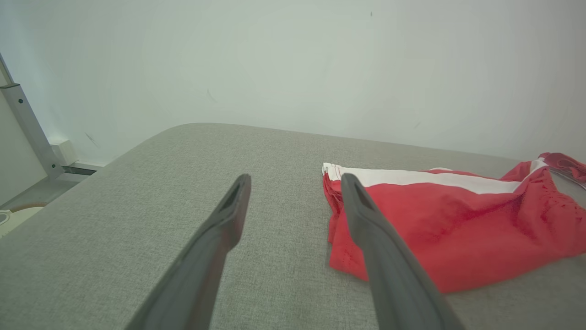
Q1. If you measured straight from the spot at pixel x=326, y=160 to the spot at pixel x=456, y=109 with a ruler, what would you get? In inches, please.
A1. 19.1 in

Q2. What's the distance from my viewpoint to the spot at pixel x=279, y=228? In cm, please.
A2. 24.5 cm

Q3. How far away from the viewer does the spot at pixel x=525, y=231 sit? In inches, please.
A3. 8.6 in

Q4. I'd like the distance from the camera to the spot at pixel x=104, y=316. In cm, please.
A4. 16.8 cm

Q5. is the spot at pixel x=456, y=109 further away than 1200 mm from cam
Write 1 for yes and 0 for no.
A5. 0

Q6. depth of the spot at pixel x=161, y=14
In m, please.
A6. 0.564 m

